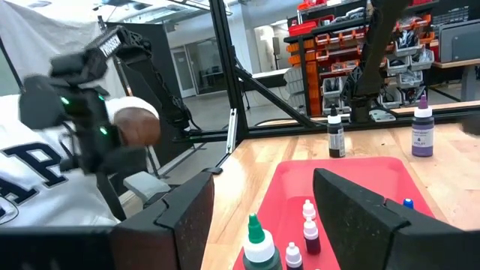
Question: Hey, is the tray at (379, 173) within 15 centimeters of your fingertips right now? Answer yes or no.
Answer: no

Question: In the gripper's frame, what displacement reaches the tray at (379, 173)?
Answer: 20.9 centimeters to the right; 13.6 centimeters down; 24.4 centimeters forward

